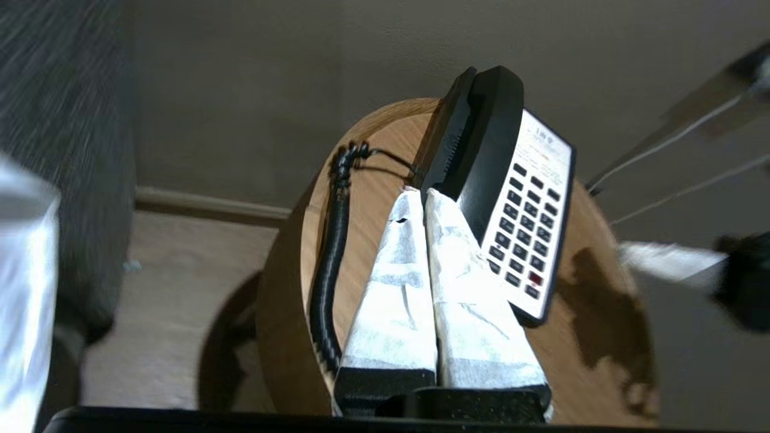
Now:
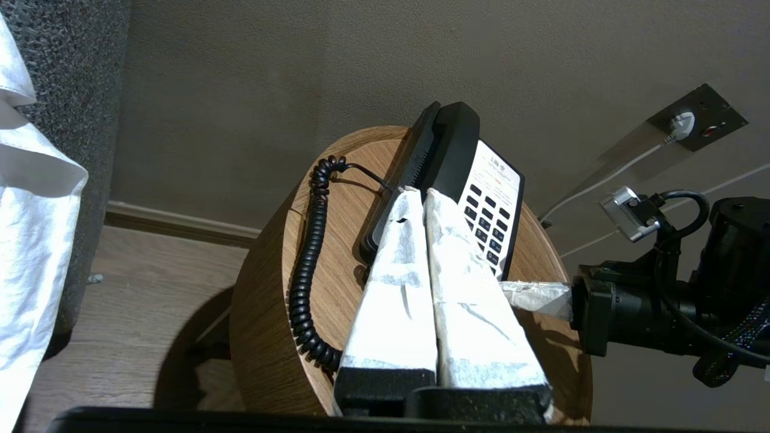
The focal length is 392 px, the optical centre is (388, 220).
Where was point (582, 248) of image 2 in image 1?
[635, 214]
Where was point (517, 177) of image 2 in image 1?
[567, 149]
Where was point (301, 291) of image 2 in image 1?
[322, 304]
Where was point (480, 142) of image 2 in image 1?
[525, 112]
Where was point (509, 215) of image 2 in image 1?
[559, 196]
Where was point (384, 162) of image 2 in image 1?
[413, 142]
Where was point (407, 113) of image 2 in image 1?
[440, 80]
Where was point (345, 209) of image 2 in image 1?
[371, 201]
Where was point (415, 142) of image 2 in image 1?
[448, 116]
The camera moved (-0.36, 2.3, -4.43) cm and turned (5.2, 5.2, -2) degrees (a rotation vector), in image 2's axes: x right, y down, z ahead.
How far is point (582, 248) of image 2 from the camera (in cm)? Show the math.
Same point in image 1: (635, 214)
Lens distortion: small
With the camera's turn undone = (635, 214) rotated by (-5.2, -5.2, 2) degrees = (588, 257)
Disparity in y = 257 - 248 = 9 px, too small to triangulate
Depth ~ 114.2 cm
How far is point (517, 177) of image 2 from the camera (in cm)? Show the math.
Same point in image 1: (567, 149)
Lens distortion: small
With the camera's turn undone = (567, 149) rotated by (-5.2, -5.2, 2) degrees = (525, 193)
Disparity in y = 193 - 177 = 16 px
Pixels from centre = 193 - 220 = -27 px
Depth = (focal length * move down - pixels from centre * move ahead) / disparity = (392 * 2.3 - (-27) * (-4.43)) / 16 = (901.6 - 119.61) / 16 = 781.99 / 16 = 48.9 cm
